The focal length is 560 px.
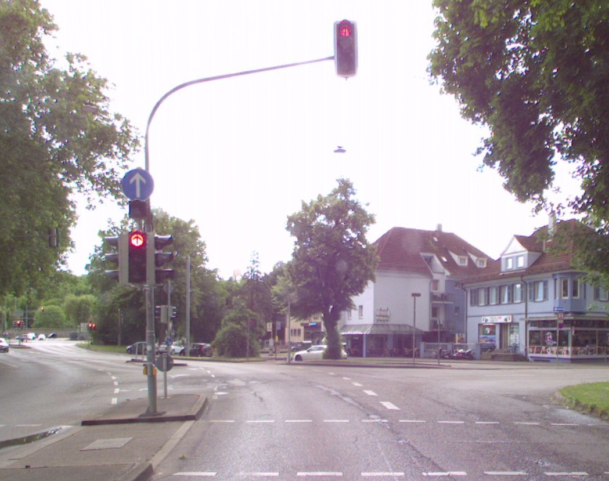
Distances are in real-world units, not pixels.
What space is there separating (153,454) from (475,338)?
48535 millimetres

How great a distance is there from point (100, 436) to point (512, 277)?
4378 centimetres

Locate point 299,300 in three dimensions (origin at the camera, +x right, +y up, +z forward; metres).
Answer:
(-0.21, -4.00, 37.83)

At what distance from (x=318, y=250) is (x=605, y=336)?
30602 millimetres

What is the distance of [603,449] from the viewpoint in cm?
717

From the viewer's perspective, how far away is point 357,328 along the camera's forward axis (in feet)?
190

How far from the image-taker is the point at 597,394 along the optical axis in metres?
14.2

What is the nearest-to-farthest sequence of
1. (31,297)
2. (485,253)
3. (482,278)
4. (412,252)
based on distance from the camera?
1. (482,278)
2. (31,297)
3. (412,252)
4. (485,253)

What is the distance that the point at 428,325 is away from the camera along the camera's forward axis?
5684 centimetres

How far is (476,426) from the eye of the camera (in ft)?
29.7

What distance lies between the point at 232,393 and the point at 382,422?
22.6 feet

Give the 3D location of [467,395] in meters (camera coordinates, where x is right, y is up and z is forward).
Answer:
(4.52, -4.18, 14.70)

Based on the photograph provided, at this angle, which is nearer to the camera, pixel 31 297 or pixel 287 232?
pixel 287 232

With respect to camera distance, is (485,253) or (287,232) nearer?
(287,232)

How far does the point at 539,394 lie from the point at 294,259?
24.5 metres

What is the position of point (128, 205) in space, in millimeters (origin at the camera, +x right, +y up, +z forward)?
(-2969, 532, 10189)

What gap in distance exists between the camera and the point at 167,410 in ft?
36.2

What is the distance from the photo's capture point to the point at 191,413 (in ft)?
33.7

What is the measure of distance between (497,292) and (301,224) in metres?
21.9

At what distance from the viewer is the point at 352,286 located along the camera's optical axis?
130 feet

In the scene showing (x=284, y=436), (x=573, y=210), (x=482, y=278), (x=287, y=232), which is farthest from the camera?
(x=482, y=278)

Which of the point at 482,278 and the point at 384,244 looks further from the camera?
the point at 384,244

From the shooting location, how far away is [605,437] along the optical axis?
807 centimetres
